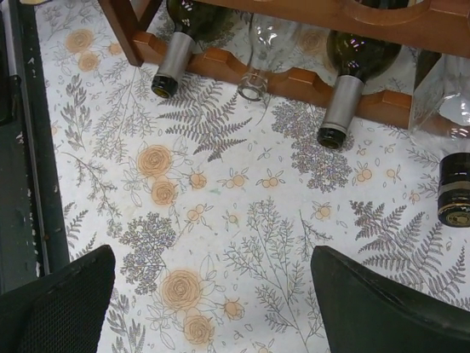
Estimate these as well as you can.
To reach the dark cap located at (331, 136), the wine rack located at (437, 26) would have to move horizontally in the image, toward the left.
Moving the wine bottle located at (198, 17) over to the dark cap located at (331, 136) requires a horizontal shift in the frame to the right.
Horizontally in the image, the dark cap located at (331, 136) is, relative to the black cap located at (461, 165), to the left.
